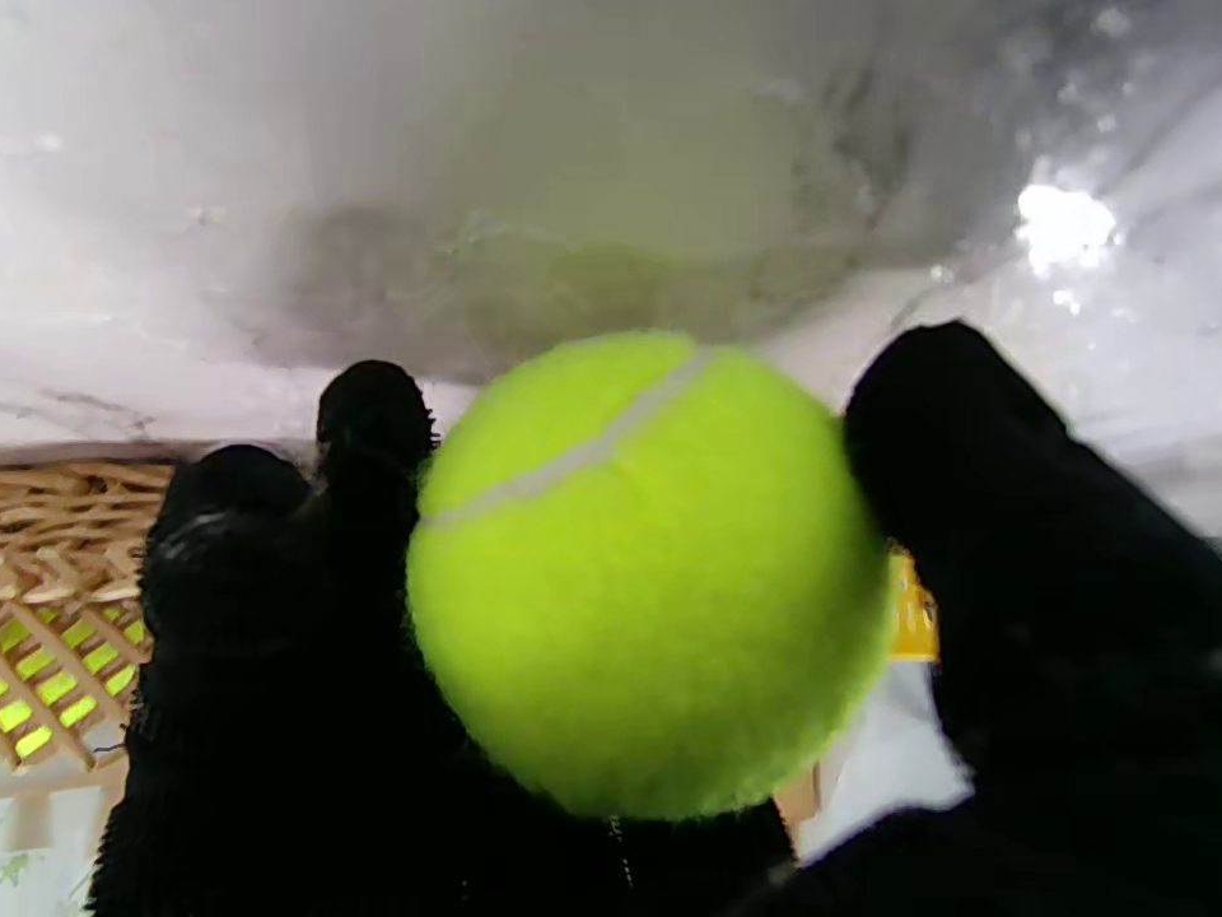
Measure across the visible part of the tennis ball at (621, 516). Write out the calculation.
True size ≈ 6.1 cm
Opposite edges: (558, 347), (731, 810)
Size in pixels = √((731 - 558)² + (810 - 347)²) = 494 px
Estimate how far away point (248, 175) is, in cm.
7.4
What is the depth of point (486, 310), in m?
0.109
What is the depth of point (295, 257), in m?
0.090
